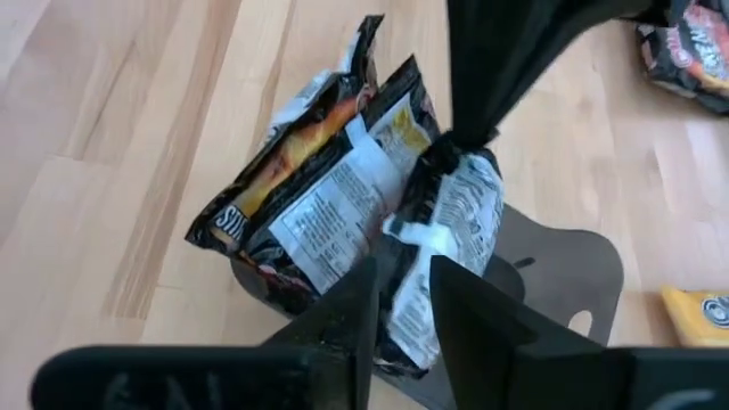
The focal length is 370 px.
wrist cam up-down from the tool axis to the yellow packet (mm; use signs: + is down): 117
left or right from the gripper to the yellow packet: right
jaw tips to the yellow packet forward along the approach axis (mm): 143
